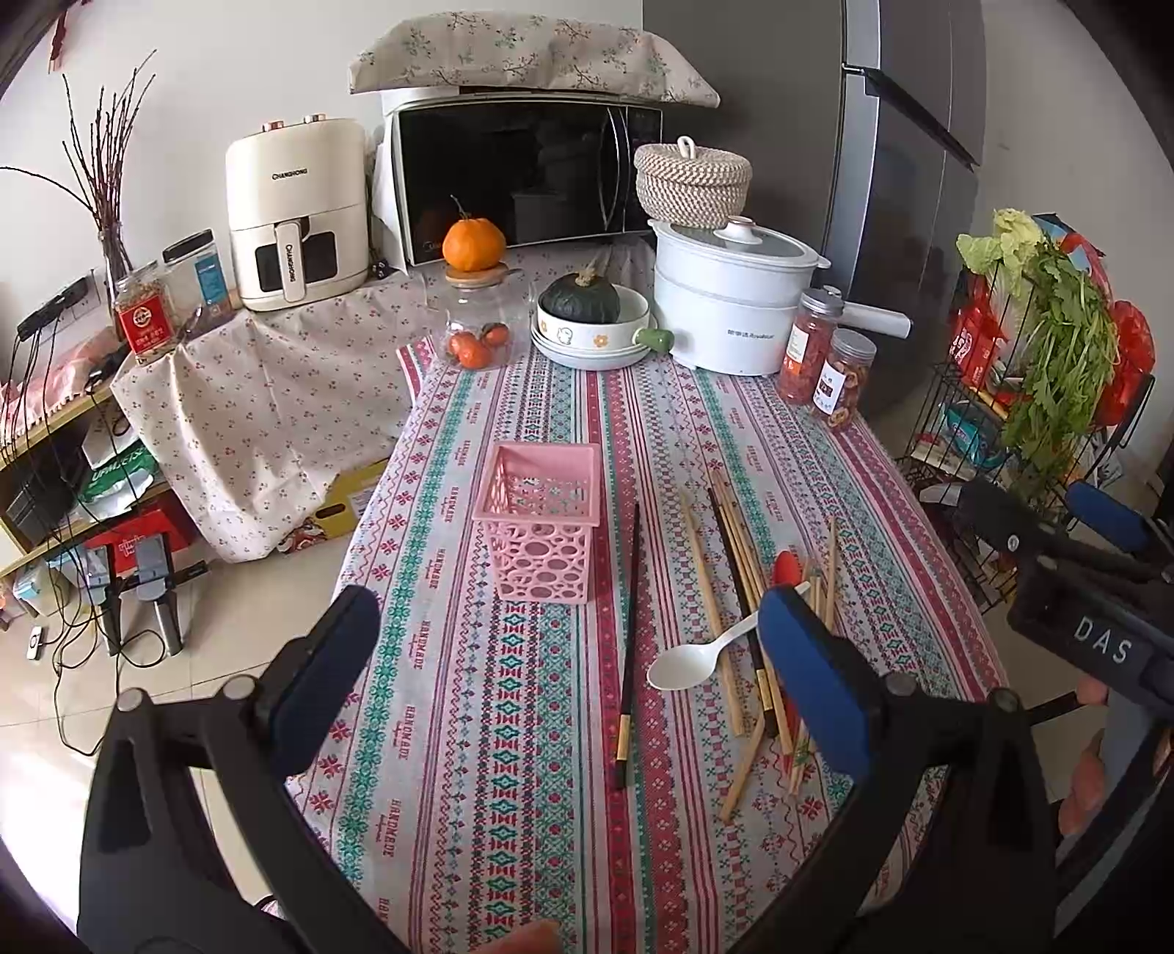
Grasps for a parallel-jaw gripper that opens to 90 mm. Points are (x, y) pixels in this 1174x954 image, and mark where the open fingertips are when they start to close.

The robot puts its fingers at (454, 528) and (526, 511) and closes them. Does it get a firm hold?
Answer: Yes

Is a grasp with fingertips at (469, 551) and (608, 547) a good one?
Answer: Yes

